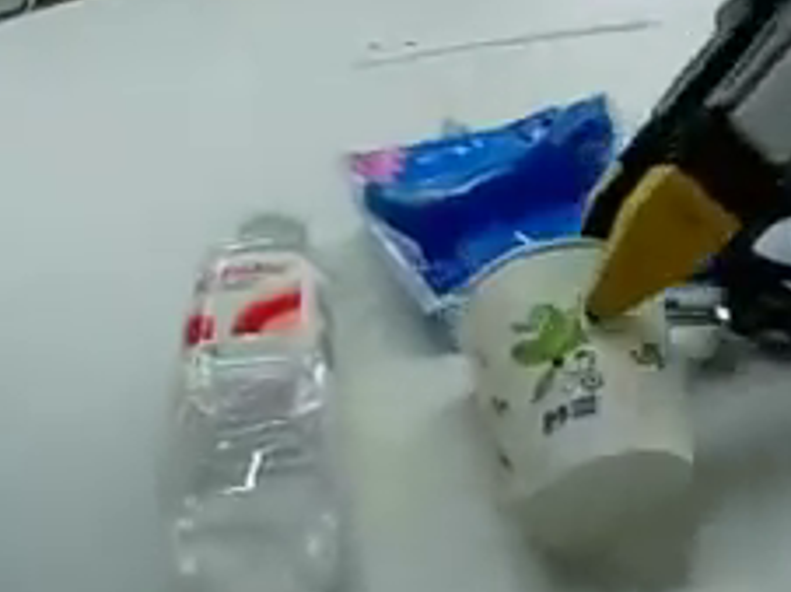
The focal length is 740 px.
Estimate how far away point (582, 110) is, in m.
0.34
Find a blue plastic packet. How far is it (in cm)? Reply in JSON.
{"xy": [449, 201], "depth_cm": 30.9}
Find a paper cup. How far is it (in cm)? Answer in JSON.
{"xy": [582, 404], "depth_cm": 20.9}
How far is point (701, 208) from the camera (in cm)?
21.0
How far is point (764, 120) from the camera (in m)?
0.20
